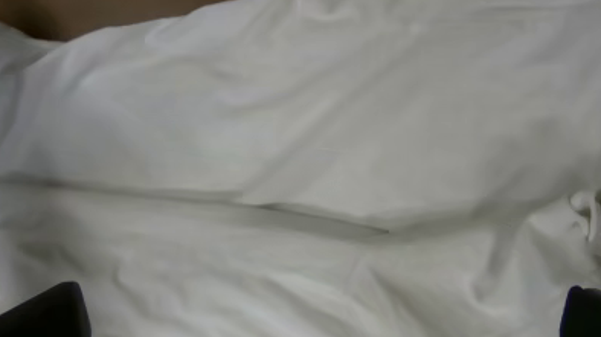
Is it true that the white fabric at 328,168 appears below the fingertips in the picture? no
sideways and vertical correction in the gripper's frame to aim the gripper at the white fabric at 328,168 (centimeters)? 0.6 cm to the left, then 9.6 cm down
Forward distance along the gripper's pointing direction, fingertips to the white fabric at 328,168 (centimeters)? 22.7 cm
